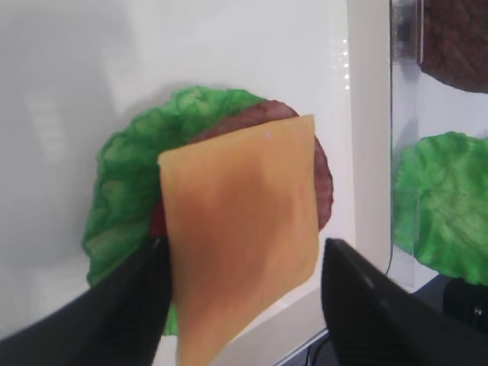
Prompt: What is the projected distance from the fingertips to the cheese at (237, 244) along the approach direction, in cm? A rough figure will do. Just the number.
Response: 2

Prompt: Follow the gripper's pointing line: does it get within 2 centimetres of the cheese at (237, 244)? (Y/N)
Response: Y.

